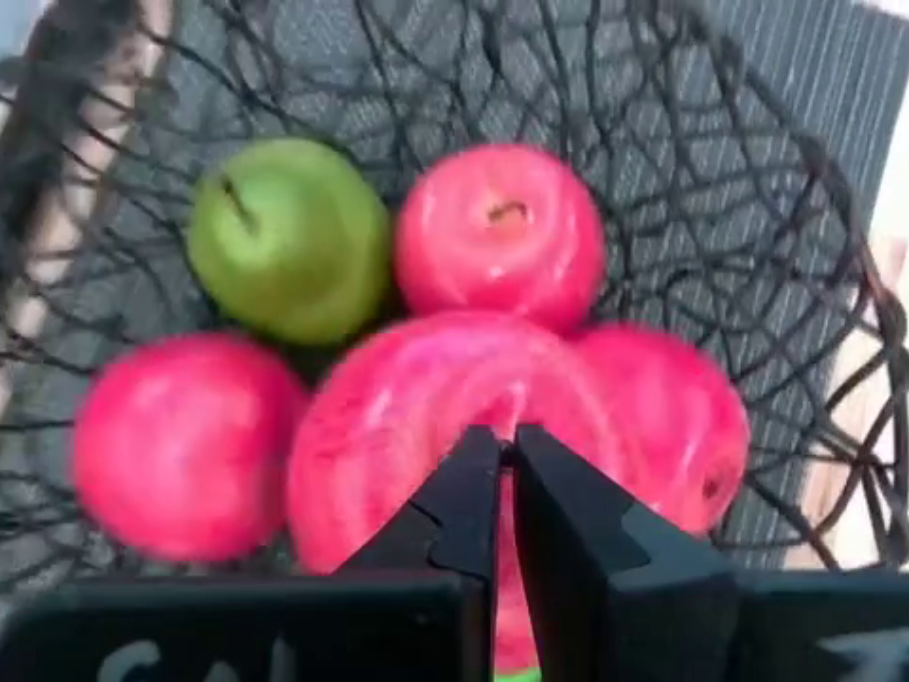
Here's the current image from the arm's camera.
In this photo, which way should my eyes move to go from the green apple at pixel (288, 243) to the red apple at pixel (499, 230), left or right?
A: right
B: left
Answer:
A
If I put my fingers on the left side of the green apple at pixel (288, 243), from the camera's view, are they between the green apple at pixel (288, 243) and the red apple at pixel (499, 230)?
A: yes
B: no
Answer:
B
